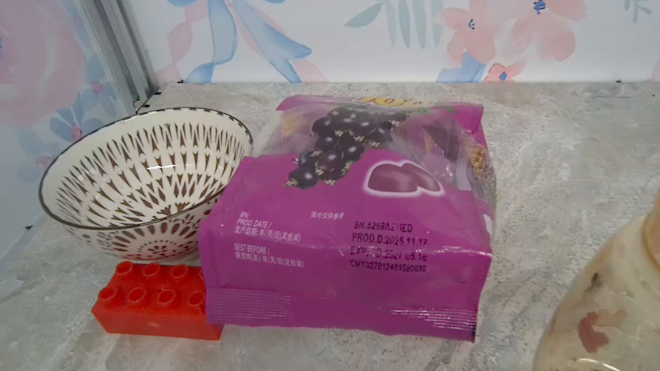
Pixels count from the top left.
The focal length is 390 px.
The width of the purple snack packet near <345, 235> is 12.9 cm.
